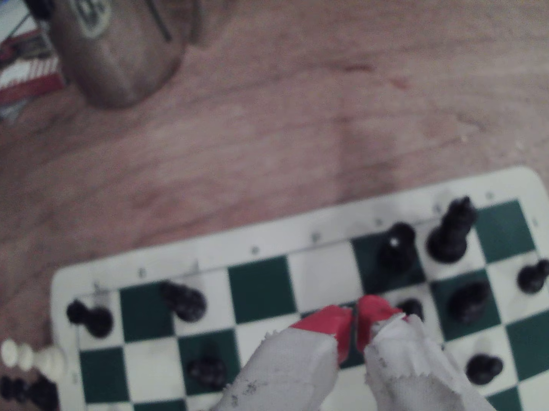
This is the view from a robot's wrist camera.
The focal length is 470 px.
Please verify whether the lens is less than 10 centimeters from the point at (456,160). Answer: Nope.
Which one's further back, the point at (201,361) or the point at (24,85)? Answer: The point at (24,85).
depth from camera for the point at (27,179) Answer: 35.0 centimeters.
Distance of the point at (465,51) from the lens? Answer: 33.1 centimeters.
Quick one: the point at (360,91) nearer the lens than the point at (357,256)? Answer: Nope.
